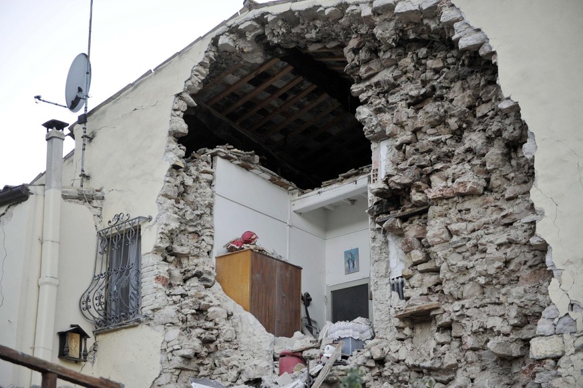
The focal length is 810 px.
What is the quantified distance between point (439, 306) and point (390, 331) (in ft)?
2.50

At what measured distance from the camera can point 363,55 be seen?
10.0 meters

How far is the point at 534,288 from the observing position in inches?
310

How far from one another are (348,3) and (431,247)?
315 centimetres

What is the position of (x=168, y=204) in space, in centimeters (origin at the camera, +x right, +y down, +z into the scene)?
(-162, 14, 1062)

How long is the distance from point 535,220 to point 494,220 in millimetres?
747

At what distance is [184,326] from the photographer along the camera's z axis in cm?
1014

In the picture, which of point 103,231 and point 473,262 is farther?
point 103,231

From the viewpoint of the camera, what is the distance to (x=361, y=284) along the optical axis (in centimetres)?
1230

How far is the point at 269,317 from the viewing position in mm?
10945

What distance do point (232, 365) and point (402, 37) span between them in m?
4.55

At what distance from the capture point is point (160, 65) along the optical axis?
452 inches

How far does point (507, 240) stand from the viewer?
8203 millimetres

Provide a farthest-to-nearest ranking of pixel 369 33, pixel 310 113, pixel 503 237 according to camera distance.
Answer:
pixel 310 113, pixel 369 33, pixel 503 237

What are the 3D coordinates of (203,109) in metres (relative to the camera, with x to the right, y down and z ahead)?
(-1.37, -1.30, 12.49)

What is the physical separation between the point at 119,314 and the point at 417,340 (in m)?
3.98

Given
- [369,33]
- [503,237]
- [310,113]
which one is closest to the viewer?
[503,237]

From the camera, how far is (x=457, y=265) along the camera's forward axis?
27.9 feet

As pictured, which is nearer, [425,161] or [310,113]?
[425,161]

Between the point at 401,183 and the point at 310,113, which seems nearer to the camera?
the point at 401,183

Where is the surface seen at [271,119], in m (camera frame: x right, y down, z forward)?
(-0.32, -1.20, 13.02)

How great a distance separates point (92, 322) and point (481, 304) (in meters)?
5.19

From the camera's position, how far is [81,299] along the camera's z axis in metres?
10.6
